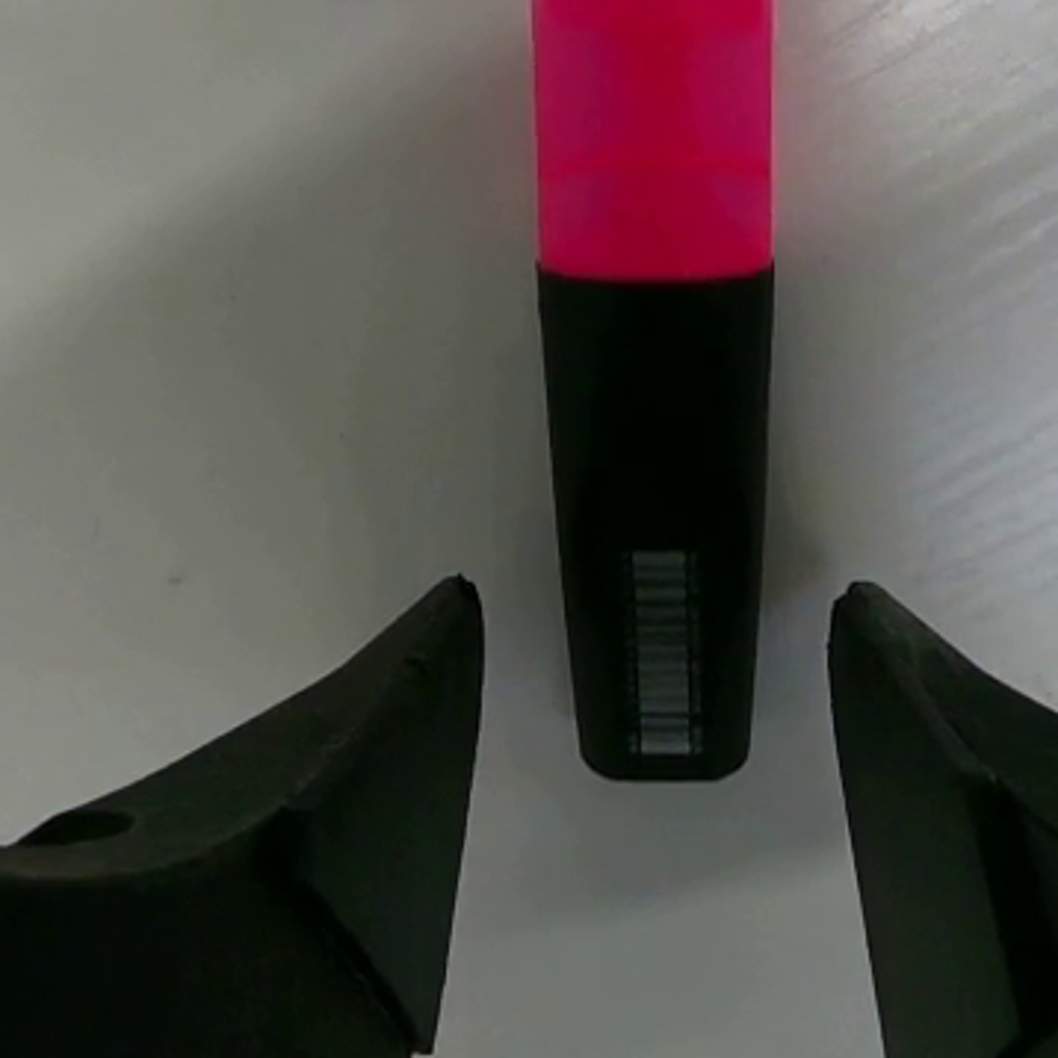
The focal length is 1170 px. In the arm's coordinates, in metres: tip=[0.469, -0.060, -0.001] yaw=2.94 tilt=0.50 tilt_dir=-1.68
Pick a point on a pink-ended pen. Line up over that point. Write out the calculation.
Pink-ended pen: at (651, 51)
Where the gripper would land: (655, 603)
Gap right in the image ≈ 0.001 m
Gap up in the image ≈ 0.067 m
Image right, in the arm's axes = (cos(yaw), sin(yaw)) = (cos(2.94), sin(2.94)) = (-0.980, 0.200)
Image up, in the arm's axes = (-sin(yaw), cos(yaw)) = (-0.200, -0.980)
Move = gap right × image right + gap up × image up = 0.001 × (-0.980, 0.200) + 0.067 × (-0.200, -0.980) = (-0.014, -0.065) m
Goal = tip + move = (0.469, -0.060) + (-0.014, -0.065) = (0.455, -0.125) m
Distance to move = √((-0.014)² + (-0.065)²) = 0.066 m
Lined up to begin with (within 0.02 m)? 0.066 ≥ 0.02, so no
